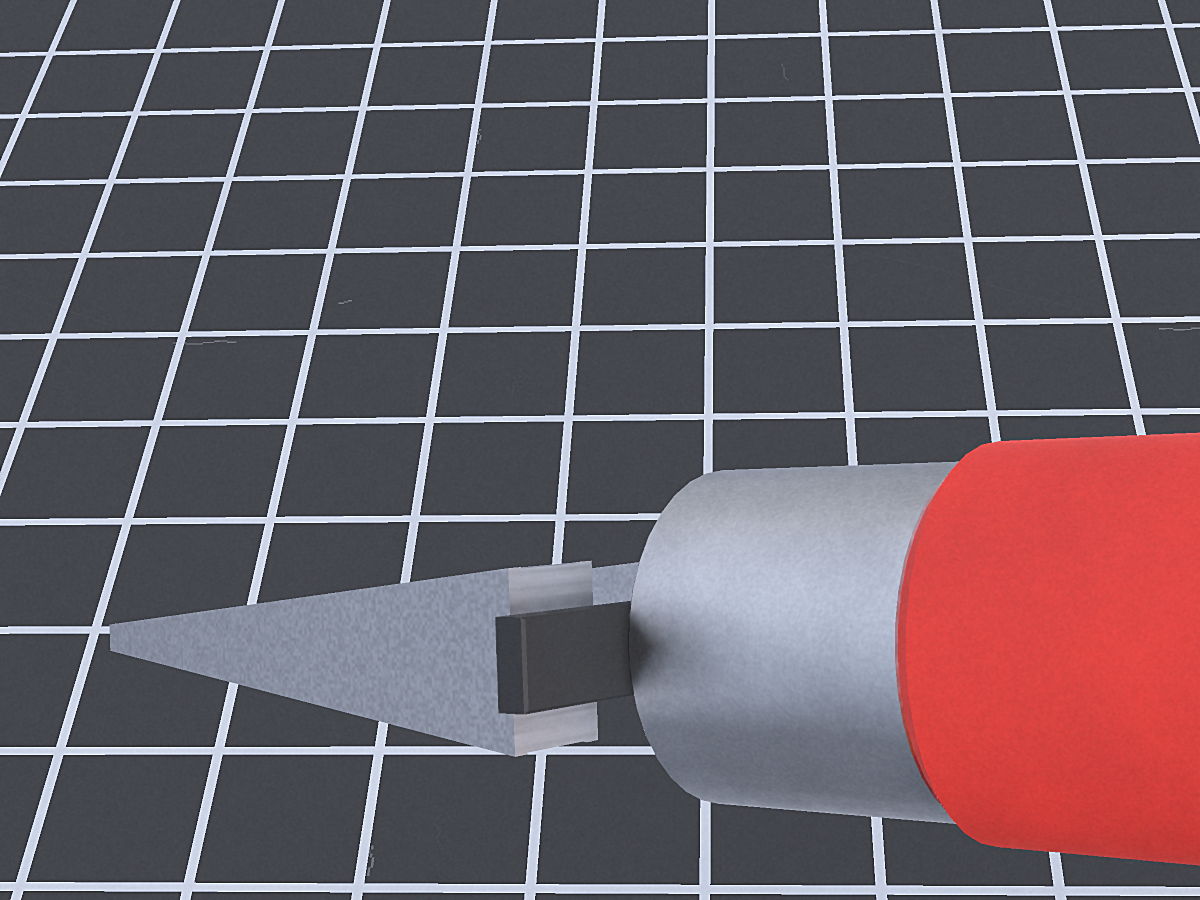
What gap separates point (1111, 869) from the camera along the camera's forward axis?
61.3 cm

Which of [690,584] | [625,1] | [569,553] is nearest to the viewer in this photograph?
[690,584]

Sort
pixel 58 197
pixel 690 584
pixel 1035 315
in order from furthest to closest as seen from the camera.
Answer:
pixel 58 197
pixel 1035 315
pixel 690 584

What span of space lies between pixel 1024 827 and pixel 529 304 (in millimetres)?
547

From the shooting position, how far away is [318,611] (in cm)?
34.9

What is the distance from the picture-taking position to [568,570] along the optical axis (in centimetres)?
32.5

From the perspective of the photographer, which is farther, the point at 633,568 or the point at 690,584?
the point at 633,568

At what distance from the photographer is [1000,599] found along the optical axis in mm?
284

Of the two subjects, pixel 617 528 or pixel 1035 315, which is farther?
pixel 1035 315

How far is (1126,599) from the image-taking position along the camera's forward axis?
0.895 feet

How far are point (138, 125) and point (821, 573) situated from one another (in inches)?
27.15

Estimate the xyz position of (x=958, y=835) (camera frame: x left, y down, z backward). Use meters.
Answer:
(-0.109, 0.117, -0.624)

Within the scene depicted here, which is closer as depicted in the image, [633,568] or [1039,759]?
[1039,759]

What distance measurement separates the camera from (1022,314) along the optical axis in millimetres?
801

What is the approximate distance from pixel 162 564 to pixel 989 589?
0.49 metres

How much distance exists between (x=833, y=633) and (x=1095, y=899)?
33.9cm

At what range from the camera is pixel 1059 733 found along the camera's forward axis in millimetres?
279

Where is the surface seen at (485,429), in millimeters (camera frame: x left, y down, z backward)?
(43, -8, -770)

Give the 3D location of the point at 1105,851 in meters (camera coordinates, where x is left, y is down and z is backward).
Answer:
(-0.072, 0.057, -0.294)

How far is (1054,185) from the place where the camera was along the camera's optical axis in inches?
33.86

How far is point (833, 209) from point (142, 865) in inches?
15.69

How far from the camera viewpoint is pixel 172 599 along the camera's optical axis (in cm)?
71.5

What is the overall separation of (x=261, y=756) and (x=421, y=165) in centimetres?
32.5
